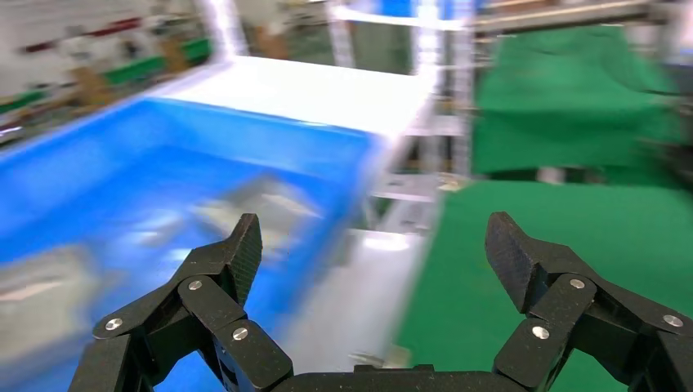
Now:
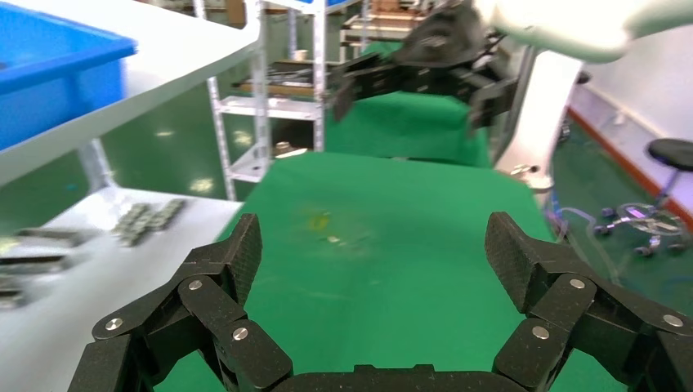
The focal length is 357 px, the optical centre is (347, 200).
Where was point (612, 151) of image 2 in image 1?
out of view
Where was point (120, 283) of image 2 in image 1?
[320, 322]
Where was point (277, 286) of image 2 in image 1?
[494, 348]
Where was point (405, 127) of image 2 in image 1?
[562, 133]
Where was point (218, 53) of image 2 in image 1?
[411, 107]
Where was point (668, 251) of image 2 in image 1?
out of view
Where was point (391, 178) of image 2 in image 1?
[586, 211]
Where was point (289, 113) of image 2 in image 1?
[430, 129]
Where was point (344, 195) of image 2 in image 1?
[535, 235]
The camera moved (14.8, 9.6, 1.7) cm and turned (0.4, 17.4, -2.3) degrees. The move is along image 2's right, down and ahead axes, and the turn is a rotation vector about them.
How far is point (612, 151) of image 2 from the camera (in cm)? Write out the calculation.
Same point in image 1: out of view, so can't triangulate
Estimated depth ≈ 292.6 cm
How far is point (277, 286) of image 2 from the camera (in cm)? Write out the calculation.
Same point in image 1: (494, 348)
Lens distortion: small
With the camera's turn undone = (494, 348) rotated by (-0.4, -17.4, 2.3) degrees = (373, 344)
Parallax in x = 373 - 277 = 96 px
Pixels from centre = 373 - 347 = 26 px
Depth = (focal length * move right - pixels from centre * move ahead) / parallax = (357 * 14.8 - 26 * 1.7) / 96 = (5283.6 - 44.2) / 96 = 5239.4 / 96 = 54.6 cm
